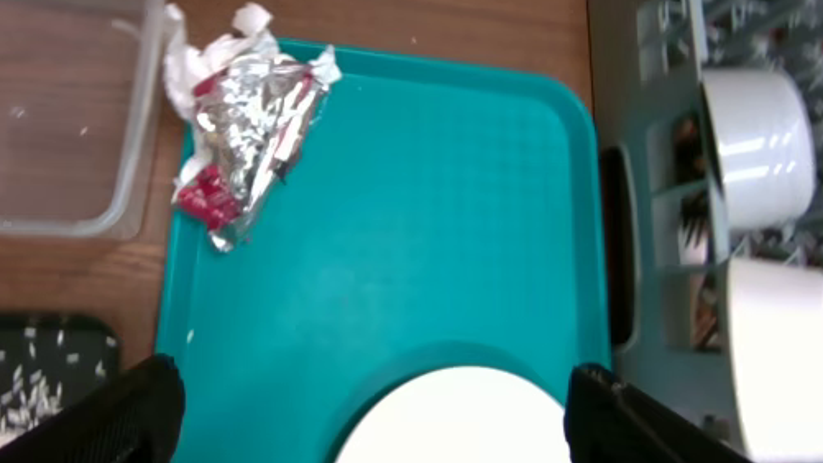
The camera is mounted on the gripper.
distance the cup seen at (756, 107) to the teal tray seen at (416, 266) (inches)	9
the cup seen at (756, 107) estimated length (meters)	0.10
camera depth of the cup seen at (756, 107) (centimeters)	32
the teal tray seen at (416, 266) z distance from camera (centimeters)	37
